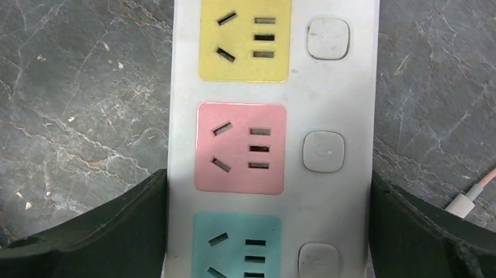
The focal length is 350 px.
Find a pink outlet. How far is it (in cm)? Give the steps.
Pixel: (241, 148)
Edge pixels: (197, 146), (285, 150)
Span in pixels = √((285 − 197)² + (150 − 146)²) = 88 px
Actual span ≈ 3.2 cm
Depth = focal length × actual span / span in pixels = 350 × 3.2 / 88 = 12.7 cm
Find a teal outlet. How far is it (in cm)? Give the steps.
Pixel: (237, 257)
Edge pixels: (192, 256), (280, 259)
Span in pixels = √((280 − 192)² + (259 − 256)²) = 88 px
Actual span ≈ 3.3 cm
Depth = focal length × actual span / span in pixels = 350 × 3.3 / 88 = 13.1 cm
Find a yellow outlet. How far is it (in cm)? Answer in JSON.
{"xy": [253, 35], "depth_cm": 12.7}
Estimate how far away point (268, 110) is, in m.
0.128
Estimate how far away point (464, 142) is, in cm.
17.7
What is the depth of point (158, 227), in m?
0.124
